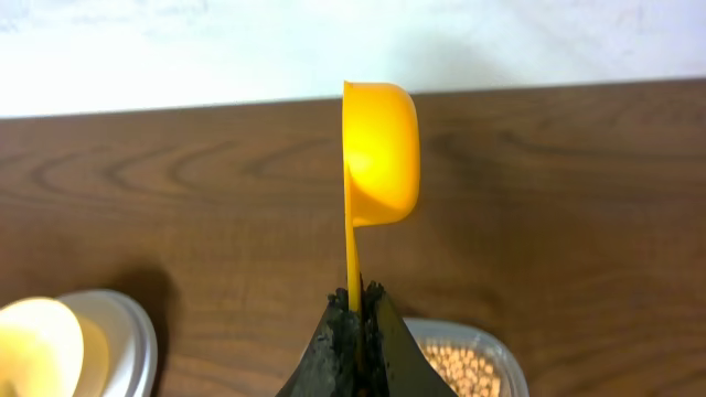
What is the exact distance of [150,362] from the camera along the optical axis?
32.7 cm

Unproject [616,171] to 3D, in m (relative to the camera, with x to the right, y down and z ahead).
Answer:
(0.288, -0.027, 0.383)

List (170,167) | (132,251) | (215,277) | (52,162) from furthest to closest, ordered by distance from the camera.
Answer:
(52,162) → (170,167) → (132,251) → (215,277)

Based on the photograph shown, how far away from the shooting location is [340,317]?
85mm

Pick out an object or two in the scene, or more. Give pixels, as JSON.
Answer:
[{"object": "bright yellow scoop", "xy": [381, 145]}]

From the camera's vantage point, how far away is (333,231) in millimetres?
387

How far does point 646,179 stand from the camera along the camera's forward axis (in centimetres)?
37.5

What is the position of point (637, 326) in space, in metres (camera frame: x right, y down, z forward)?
(0.252, 0.114, 0.310)

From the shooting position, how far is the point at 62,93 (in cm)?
48.0

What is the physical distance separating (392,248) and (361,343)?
11.79 inches

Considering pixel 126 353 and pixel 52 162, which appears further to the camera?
pixel 52 162

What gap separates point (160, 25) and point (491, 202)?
0.404 meters

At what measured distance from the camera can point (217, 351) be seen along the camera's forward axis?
0.343 metres

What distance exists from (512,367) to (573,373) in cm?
9.9

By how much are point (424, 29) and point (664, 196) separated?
0.997 feet

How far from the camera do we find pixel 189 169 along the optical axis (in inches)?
17.71

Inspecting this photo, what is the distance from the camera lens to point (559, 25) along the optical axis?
378 mm
